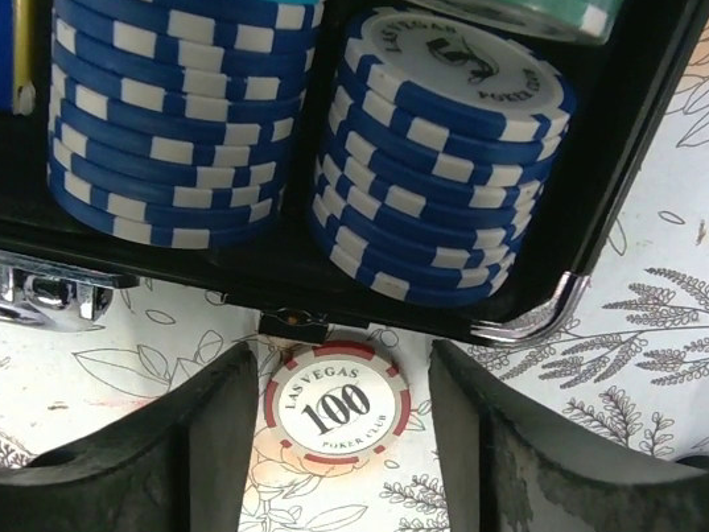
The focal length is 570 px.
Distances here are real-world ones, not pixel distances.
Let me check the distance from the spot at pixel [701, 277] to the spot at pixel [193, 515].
The spot at pixel [701, 277] and the spot at pixel [193, 515] are 5.2in apart.

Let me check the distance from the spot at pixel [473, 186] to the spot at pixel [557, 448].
The spot at pixel [473, 186] and the spot at pixel [557, 448] are 1.5in apart.

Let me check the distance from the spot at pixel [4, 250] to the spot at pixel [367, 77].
The spot at pixel [4, 250] and the spot at pixel [367, 77] are 2.7in apart.

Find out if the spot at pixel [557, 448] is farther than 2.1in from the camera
yes

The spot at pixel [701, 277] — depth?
The distance between the lens and the spot at pixel [701, 277] is 5.7in.

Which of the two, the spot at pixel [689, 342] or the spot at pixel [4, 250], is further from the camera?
Between the spot at pixel [689, 342] and the spot at pixel [4, 250], the object deeper in the scene is the spot at pixel [689, 342].

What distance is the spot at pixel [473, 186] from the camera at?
From the lens, the spot at pixel [473, 186] is about 3.4in away.

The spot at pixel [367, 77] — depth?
Seen from the camera, the spot at pixel [367, 77] lies at a depth of 3.4in.

